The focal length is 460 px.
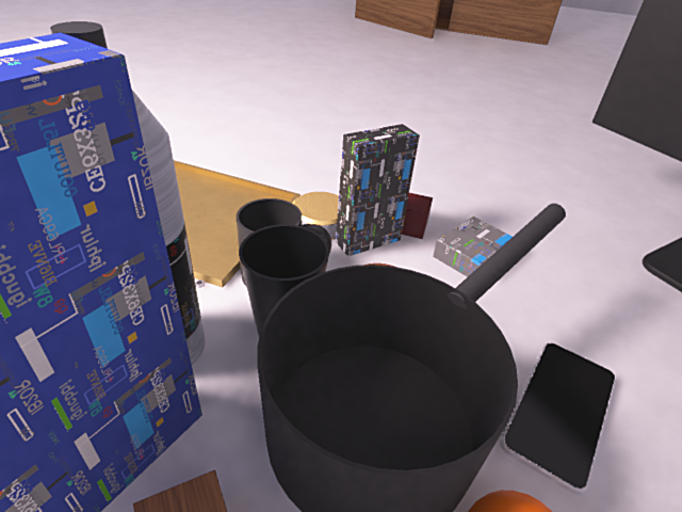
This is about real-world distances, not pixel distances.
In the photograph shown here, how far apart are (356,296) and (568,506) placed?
0.254 metres

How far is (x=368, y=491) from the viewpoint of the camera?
30.1 centimetres

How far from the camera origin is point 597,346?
1.742 ft

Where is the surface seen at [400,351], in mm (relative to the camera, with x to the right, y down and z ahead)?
(64, 103, 497)

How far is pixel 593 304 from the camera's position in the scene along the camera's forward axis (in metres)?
0.586

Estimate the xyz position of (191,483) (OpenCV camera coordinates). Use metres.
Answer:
(-0.110, 0.167, 0.338)

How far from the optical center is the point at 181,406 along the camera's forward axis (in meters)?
0.395

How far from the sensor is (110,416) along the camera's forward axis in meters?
0.325

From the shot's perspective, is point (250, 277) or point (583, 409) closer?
point (250, 277)

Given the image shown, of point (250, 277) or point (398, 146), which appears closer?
point (250, 277)

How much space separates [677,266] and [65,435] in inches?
29.22

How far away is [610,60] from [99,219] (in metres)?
1.746

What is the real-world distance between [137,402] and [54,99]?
226 mm

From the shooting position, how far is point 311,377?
0.467m

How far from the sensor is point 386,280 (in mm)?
444

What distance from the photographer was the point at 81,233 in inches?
9.78

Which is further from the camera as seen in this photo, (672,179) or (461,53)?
(461,53)

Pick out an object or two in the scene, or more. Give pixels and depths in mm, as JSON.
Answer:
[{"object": "pot", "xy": [388, 383], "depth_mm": 467}, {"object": "box", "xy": [469, 245], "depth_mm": 614}, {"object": "phone", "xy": [561, 417], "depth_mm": 445}, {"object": "block", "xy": [417, 216], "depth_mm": 649}]
